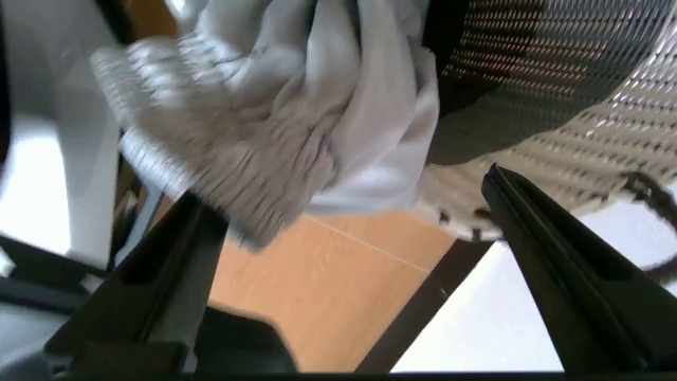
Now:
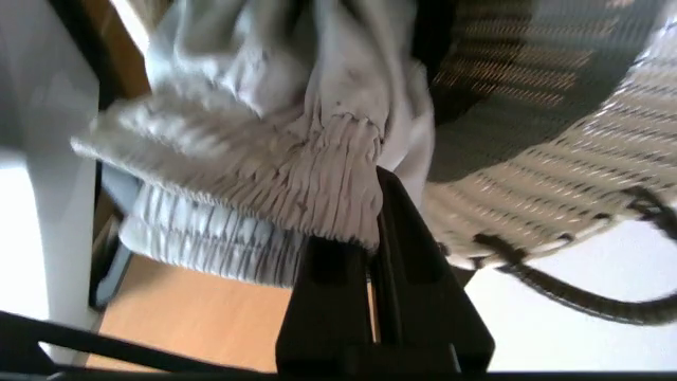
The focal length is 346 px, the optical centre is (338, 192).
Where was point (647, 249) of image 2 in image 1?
[649, 243]
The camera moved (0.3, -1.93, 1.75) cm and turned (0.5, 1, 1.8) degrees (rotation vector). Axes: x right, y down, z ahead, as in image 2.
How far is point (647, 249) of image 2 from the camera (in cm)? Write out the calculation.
Match in image 1: (649, 243)
Lens distortion: small
With the camera's turn undone = (649, 243) rotated by (-0.5, -1, -1.8) degrees = (640, 236)
Disparity in y = 236 - 249 = -13 px
Pixels from centre = 236 - 192 = 44 px
Depth = (focal length · move down - pixels from centre · move ahead) / disparity = (346 · (-1.93) - 44 · 1.75) / (-13) = (-667.78 - 77) / (-13) = -744.78 / (-13) = 57.3 cm
